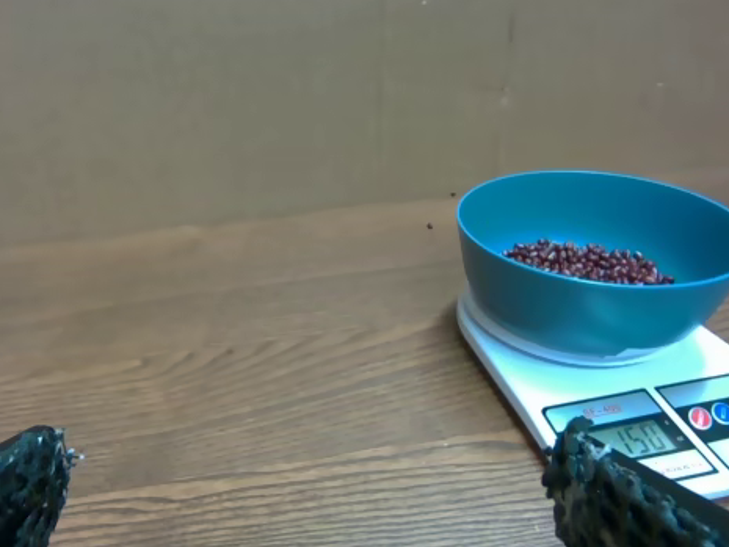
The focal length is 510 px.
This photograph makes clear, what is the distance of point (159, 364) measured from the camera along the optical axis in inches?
14.63

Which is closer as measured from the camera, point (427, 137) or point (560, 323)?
point (560, 323)

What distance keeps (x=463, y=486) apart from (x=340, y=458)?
0.070m

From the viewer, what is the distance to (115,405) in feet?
1.095

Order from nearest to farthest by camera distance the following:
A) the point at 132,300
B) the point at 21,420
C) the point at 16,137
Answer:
the point at 21,420, the point at 132,300, the point at 16,137

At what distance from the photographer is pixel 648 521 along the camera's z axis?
7.5cm

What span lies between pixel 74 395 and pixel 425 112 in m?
0.461

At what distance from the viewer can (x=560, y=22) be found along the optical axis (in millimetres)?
580

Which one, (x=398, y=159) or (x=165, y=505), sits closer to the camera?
(x=165, y=505)

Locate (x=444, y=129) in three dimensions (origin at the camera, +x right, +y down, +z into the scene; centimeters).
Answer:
(9.2, -16.9, 60.9)

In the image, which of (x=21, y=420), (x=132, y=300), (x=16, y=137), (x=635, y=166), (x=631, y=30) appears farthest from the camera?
(x=635, y=166)

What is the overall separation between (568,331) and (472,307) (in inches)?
3.43

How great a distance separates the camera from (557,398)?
31.1 cm

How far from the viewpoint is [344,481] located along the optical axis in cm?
28.4

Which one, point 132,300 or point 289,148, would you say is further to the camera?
point 289,148

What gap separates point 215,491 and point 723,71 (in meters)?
0.731

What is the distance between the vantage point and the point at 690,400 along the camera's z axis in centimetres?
31.1

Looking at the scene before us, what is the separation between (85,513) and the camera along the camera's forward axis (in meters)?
0.263

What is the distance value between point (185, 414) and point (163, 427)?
16mm

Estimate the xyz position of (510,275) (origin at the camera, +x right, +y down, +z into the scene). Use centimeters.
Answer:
(8.1, 0.1, 29.5)

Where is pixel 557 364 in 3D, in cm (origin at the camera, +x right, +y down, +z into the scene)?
(12.1, 5.7, 33.3)

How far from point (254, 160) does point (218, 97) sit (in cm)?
7.8

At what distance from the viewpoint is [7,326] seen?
1.365 ft
